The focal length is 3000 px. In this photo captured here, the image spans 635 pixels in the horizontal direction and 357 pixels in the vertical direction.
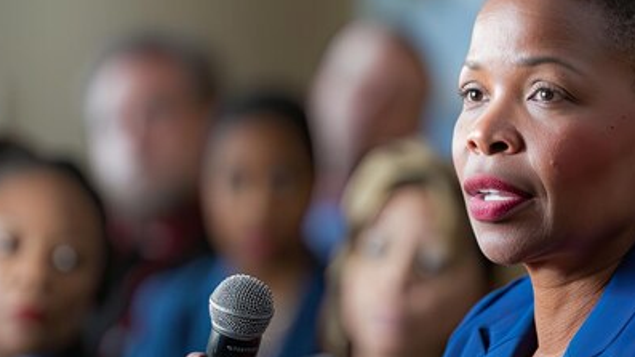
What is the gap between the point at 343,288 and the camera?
5.66 metres

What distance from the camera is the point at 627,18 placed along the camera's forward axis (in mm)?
2737

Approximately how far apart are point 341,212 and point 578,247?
5250mm

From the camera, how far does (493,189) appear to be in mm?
2794

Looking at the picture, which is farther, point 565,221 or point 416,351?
point 416,351

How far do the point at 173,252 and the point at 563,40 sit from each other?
621 centimetres

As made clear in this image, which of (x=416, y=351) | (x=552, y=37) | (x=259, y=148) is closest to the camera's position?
(x=552, y=37)

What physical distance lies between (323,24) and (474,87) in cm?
914

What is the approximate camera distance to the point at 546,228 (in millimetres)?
2759

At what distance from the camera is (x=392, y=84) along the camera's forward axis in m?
8.83

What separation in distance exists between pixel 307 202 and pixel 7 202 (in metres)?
1.88

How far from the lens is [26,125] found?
12533 millimetres

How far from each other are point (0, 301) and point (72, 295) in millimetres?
132

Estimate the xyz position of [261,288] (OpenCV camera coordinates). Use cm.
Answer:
(-6, 11, 306)

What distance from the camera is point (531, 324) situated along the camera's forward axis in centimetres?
312

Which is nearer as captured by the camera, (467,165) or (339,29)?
(467,165)

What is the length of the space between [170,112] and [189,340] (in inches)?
105

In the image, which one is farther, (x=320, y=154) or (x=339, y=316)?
(x=320, y=154)

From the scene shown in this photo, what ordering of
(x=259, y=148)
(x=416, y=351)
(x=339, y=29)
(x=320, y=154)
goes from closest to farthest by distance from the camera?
1. (x=416, y=351)
2. (x=259, y=148)
3. (x=320, y=154)
4. (x=339, y=29)

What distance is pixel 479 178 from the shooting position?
9.19 feet

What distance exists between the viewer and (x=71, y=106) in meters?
12.5

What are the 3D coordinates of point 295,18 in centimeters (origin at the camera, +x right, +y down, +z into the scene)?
(-9, -65, 1215)

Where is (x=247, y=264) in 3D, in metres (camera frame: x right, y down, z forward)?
(-0.17, 0.21, 7.23)
